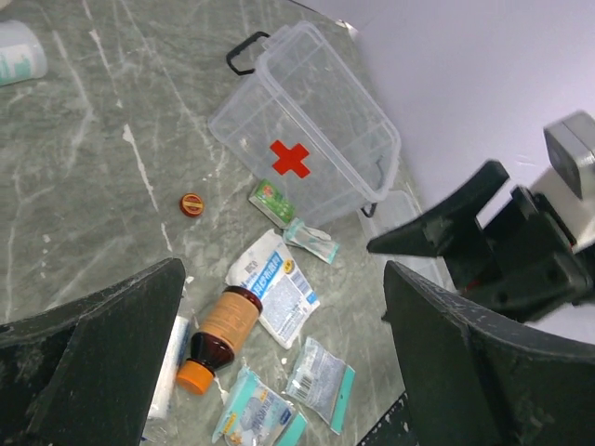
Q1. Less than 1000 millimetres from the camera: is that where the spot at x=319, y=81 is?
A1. Yes

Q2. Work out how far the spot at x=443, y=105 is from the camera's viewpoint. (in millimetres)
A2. 793

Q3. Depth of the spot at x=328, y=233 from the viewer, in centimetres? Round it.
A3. 54

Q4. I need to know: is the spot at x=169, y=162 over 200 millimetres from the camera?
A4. Yes

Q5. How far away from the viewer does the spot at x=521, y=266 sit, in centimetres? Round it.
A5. 26

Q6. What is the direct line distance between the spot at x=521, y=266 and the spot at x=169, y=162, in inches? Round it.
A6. 14

